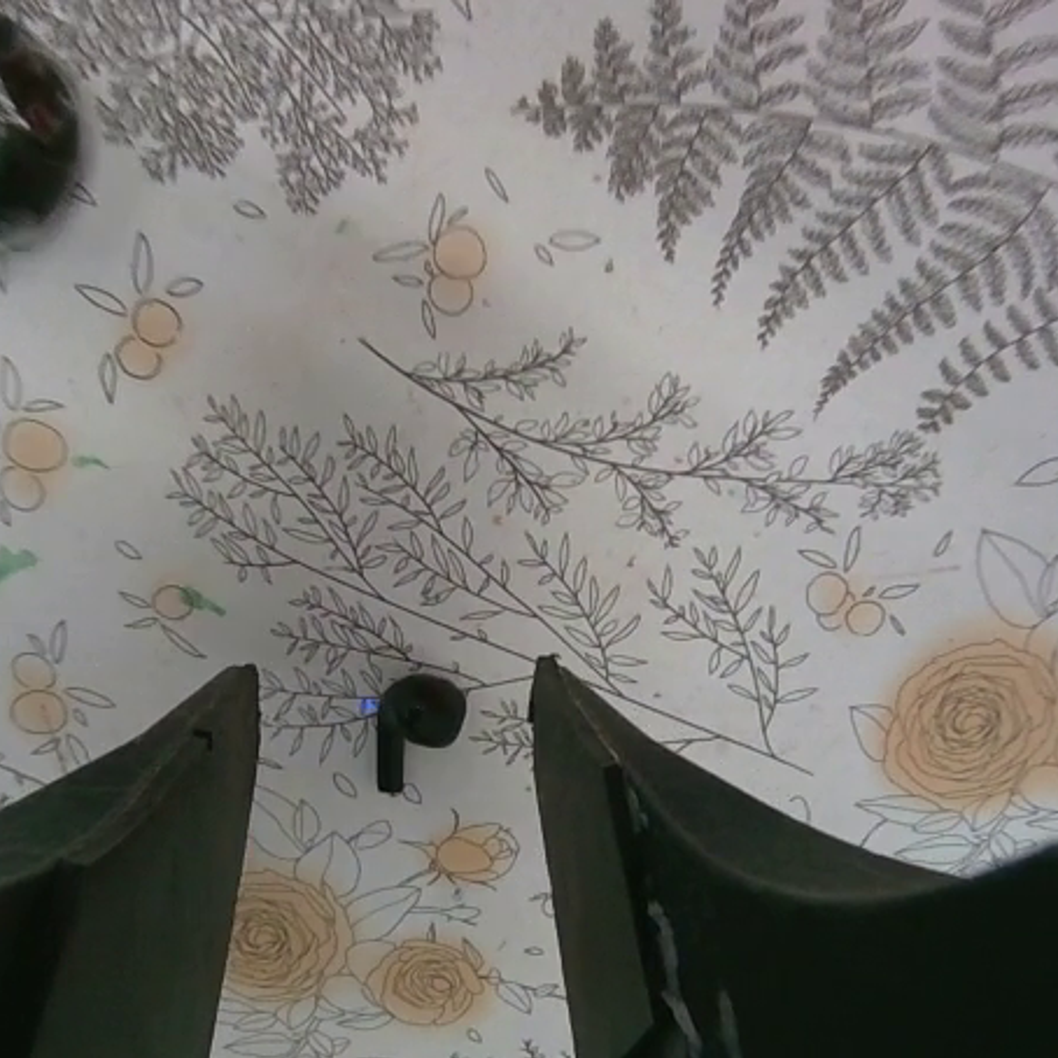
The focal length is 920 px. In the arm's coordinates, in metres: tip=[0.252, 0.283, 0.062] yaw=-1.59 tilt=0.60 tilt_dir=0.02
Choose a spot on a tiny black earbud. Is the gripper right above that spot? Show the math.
Tiny black earbud: at (420, 711)
Spot straight below the gripper: (405, 595)
Gap right in the image ≈ 0.004 m
Gap up in the image ≈ -0.026 m
Image right, in the arm's axes = (cos(yaw), sin(yaw)) = (cos(-1.59), sin(-1.59)) = (-0.019, -1.000)
Image up, in the arm's axes = (-sin(yaw), cos(yaw)) = (1.000, -0.019)
Move = gap right × image right + gap up × image up = 0.004 × (-0.019, -1.000) + (-0.026) × (1.000, -0.019) = (-0.026, -0.004) m
New position = tip + move = (0.252, 0.283) + (-0.026, -0.004) = (0.226, 0.279) m
Distance to move = √((-0.026)² + (-0.004)²) = 0.026 m
Lined up (within 0.02 m)? 0.026 ≥ 0.02, so no
